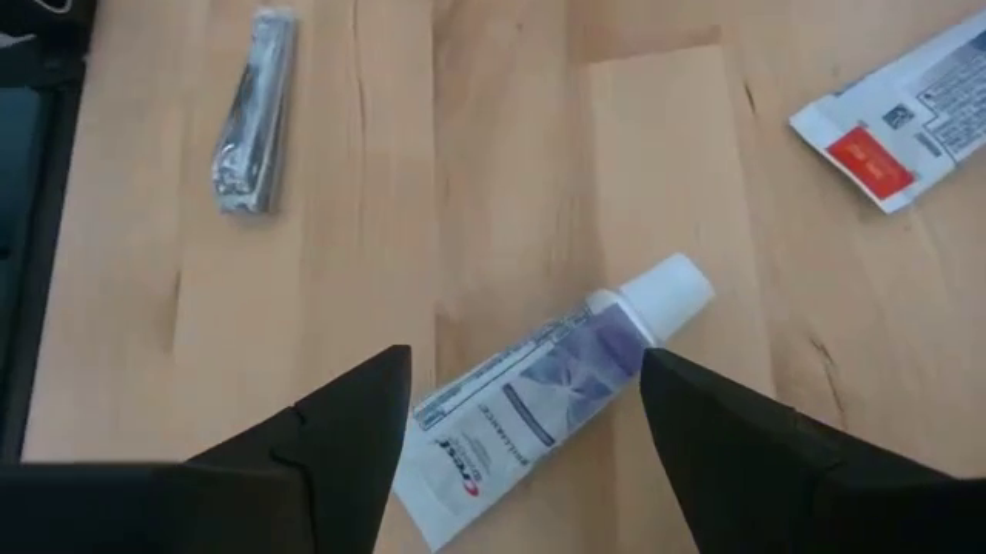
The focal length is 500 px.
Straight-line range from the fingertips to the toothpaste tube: 18 millimeters.
